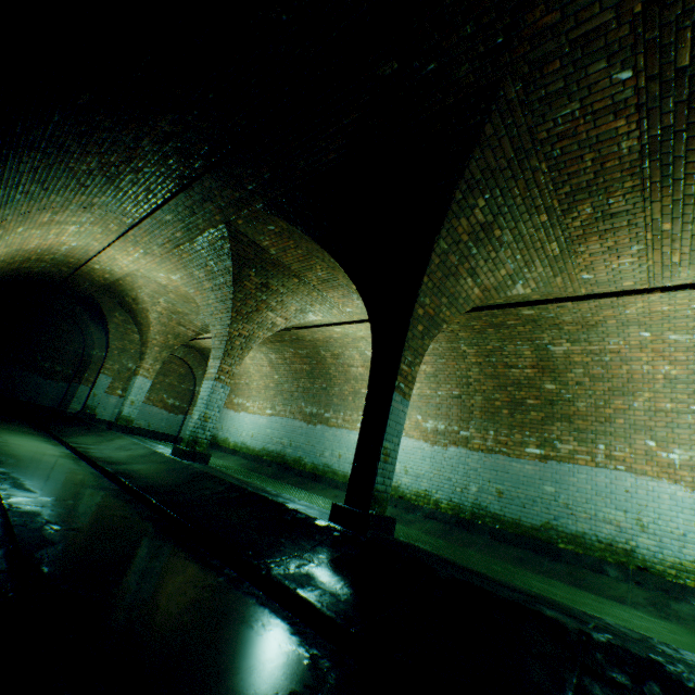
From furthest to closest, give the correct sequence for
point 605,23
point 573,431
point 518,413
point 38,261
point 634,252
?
1. point 38,261
2. point 518,413
3. point 573,431
4. point 634,252
5. point 605,23

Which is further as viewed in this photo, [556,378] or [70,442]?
[70,442]

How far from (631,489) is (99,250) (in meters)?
13.2

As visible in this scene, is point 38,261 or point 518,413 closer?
point 518,413

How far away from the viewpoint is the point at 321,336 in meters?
10.9

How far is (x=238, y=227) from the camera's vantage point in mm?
6562

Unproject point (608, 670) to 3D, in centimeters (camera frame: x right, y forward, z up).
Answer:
(175, 232, -216)

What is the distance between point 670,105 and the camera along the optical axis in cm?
308

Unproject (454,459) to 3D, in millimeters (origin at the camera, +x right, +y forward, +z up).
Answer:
(2746, 8922, -2886)

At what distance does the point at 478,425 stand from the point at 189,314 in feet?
31.3

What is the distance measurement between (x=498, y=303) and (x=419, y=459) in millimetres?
4870

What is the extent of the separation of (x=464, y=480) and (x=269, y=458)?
25.0ft

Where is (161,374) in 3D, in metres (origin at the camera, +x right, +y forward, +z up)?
(-9.00, 16.80, -1.29)

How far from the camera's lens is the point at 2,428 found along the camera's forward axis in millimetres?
8906

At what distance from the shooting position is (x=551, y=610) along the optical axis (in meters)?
2.93

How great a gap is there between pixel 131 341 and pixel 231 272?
10.1 m

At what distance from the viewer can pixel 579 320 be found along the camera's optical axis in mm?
6543

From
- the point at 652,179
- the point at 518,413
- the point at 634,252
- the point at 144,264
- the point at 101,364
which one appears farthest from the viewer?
the point at 101,364

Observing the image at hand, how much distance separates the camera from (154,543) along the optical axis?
11.7 ft

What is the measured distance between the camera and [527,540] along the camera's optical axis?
724 cm

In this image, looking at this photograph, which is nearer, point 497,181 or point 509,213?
point 497,181

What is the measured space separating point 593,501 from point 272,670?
24.0ft

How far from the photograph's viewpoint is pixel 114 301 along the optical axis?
1241 centimetres
